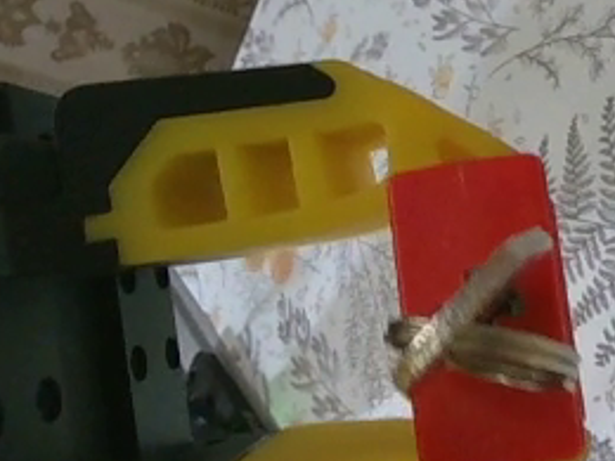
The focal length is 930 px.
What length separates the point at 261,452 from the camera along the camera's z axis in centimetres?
16.2

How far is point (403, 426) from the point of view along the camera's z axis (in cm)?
15.9

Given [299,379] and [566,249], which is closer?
[566,249]

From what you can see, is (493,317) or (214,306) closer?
(493,317)

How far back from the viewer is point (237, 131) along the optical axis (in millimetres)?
135

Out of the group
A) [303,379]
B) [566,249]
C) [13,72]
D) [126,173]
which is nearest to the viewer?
[126,173]

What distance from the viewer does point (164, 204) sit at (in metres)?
0.136

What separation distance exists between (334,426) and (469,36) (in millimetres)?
311

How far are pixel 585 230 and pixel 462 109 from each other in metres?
0.111

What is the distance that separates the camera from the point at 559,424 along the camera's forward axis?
0.361 feet

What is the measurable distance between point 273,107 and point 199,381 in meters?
0.481

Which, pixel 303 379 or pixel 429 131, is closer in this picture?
pixel 429 131

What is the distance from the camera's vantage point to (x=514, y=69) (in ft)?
1.340

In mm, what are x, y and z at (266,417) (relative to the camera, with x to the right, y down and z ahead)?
(-21, 103, 538)

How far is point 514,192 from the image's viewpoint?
0.114 metres

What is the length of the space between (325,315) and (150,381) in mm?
330

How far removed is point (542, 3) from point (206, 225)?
308mm

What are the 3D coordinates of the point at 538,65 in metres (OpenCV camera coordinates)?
(0.101, -0.073, 0.395)

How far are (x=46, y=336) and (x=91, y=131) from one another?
0.035 meters

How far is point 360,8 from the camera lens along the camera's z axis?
54.9 centimetres

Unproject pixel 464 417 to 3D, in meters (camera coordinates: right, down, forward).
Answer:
(0.019, 0.023, 0.113)

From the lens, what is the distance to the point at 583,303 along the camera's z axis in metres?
0.343

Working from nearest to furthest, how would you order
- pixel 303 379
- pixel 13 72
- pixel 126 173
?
pixel 126 173 → pixel 303 379 → pixel 13 72
